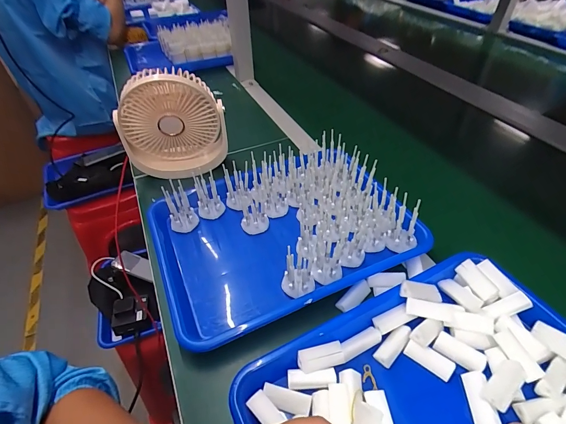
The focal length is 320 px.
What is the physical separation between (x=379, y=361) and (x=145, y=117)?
0.442 m

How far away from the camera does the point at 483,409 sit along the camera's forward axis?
0.284 meters

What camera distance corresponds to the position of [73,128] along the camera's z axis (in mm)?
1083

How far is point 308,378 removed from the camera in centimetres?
30.3

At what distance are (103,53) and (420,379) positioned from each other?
108.6cm

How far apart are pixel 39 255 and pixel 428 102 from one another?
162.1 cm

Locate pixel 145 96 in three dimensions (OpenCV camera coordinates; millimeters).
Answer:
(-195, -163, 455)

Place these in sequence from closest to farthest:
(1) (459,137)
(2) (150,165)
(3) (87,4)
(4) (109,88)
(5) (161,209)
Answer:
(5) (161,209), (2) (150,165), (3) (87,4), (4) (109,88), (1) (459,137)

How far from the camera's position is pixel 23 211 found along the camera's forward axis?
4.440ft

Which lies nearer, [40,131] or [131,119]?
[131,119]

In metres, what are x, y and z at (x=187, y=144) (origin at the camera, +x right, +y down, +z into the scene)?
(-0.161, -0.113, 0.540)

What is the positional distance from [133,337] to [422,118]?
3.737 feet

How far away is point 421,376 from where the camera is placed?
319 mm

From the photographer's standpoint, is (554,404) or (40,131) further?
(40,131)

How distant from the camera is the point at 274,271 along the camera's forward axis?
40.3cm

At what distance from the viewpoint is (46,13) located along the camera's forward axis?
0.831 meters

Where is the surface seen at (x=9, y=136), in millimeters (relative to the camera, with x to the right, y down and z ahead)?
(-1018, -281, 1194)

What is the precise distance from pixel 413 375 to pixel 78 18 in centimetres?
110.4

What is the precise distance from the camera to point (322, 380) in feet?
0.989

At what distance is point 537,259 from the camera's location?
1.259 m

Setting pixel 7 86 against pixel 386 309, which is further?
pixel 7 86

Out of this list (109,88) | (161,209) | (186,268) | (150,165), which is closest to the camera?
(186,268)

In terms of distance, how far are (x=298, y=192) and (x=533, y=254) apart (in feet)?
4.132
